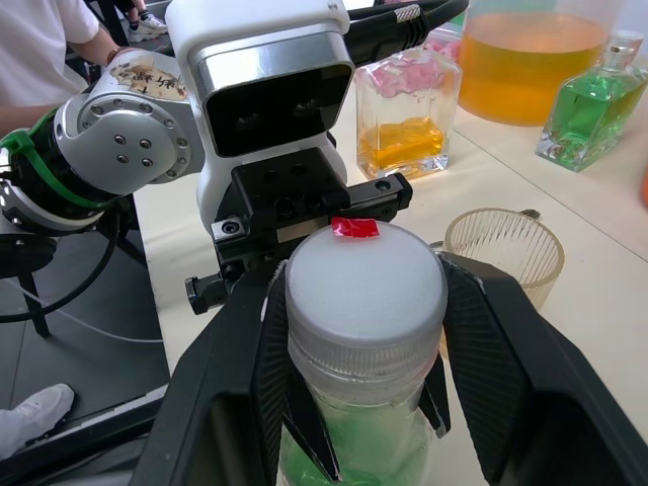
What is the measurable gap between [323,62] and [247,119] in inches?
1.04

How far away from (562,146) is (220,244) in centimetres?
45.3

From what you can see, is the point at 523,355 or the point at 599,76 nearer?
the point at 523,355

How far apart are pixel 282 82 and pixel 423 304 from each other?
6.4 centimetres

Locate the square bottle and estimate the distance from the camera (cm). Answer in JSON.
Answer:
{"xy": [408, 115], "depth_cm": 41.2}

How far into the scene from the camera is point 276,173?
137 mm

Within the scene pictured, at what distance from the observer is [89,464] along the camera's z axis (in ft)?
2.912

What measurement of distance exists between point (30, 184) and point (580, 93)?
0.488 metres

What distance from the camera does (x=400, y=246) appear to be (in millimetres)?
96

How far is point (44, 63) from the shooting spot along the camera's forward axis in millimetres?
879

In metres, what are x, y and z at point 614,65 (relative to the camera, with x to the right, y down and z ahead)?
(0.303, -0.183, 0.409)

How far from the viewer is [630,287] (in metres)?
0.331

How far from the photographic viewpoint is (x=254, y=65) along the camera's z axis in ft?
0.313

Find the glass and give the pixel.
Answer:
(504, 254)

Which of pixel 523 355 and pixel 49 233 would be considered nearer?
pixel 523 355

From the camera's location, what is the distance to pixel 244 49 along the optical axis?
0.096m

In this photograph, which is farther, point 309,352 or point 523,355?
point 309,352

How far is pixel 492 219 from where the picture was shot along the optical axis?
0.905 ft

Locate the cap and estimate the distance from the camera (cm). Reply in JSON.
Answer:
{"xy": [365, 293], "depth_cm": 8.7}

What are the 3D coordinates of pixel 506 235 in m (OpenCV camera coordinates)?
(0.128, -0.004, 0.277)
